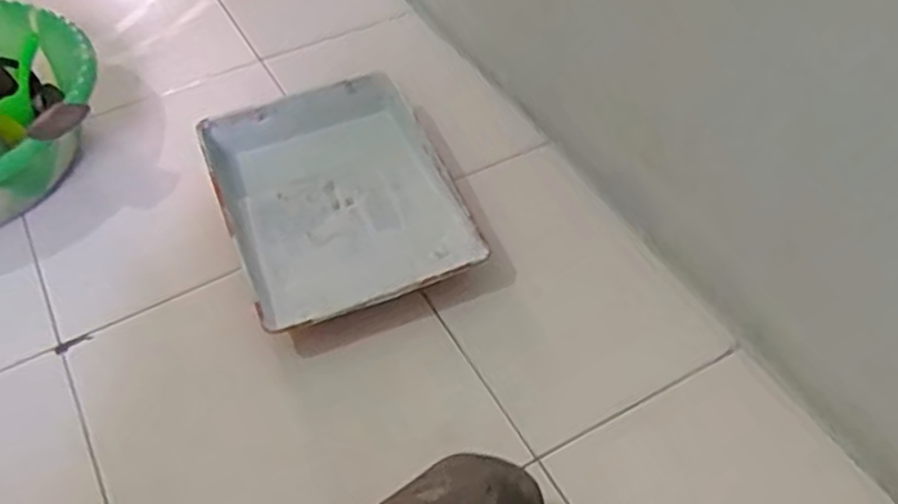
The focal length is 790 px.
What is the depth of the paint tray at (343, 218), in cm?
101.3
